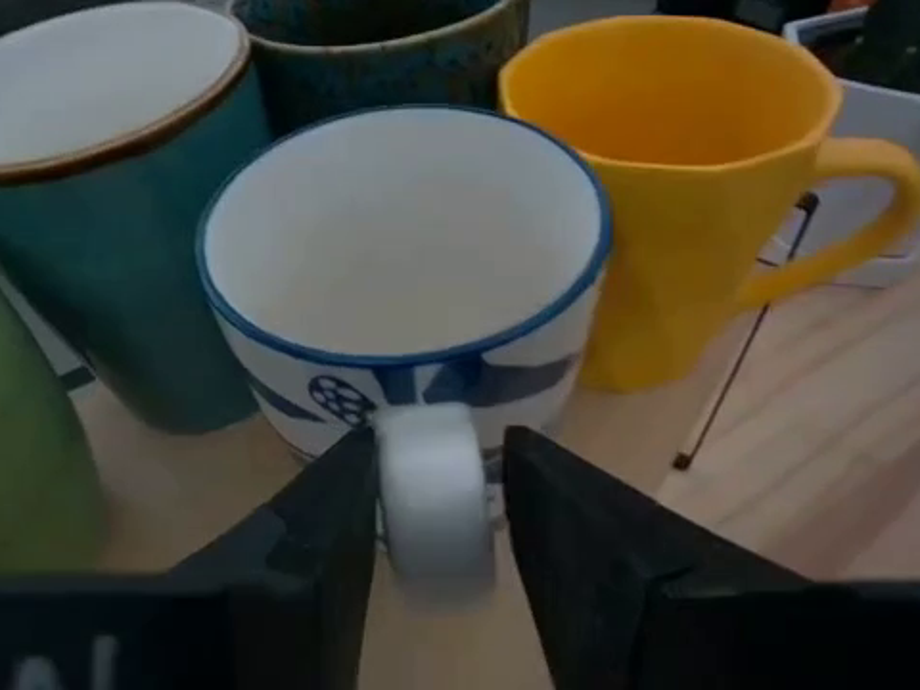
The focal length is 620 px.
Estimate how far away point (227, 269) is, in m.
0.122
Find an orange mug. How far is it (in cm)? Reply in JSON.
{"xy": [690, 104], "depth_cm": 20.2}
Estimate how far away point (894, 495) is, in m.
0.334
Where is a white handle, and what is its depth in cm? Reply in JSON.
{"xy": [432, 470], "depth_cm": 9.8}
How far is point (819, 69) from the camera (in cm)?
16.4
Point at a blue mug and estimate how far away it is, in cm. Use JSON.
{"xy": [73, 137], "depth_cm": 13.4}
